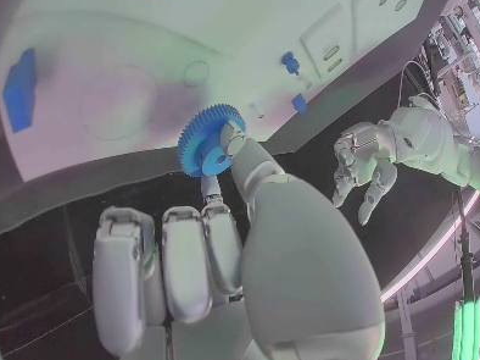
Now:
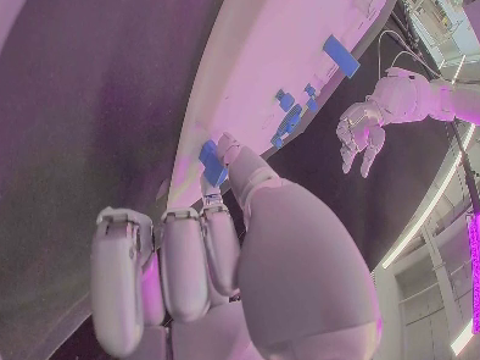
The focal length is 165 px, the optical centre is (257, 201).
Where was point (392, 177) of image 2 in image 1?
[381, 234]
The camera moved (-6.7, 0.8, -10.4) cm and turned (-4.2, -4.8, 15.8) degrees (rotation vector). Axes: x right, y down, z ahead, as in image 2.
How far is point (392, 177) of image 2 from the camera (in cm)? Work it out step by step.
In image 1: (381, 234)
Lens distortion: too large to triangulate
Depth by eye ≈ 98.5 cm
